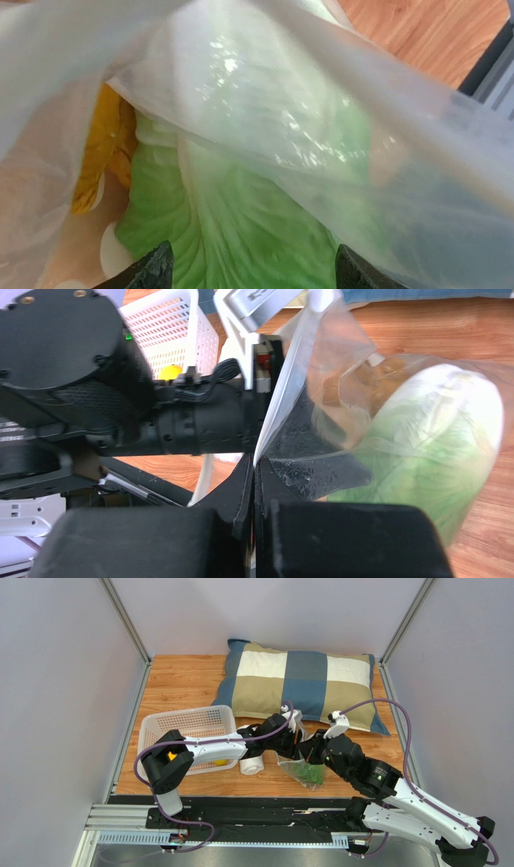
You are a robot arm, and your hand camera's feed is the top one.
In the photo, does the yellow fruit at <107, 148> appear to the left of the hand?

Yes

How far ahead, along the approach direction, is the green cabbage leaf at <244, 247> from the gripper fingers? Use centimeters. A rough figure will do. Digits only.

2

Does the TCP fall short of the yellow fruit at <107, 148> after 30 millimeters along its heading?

Yes

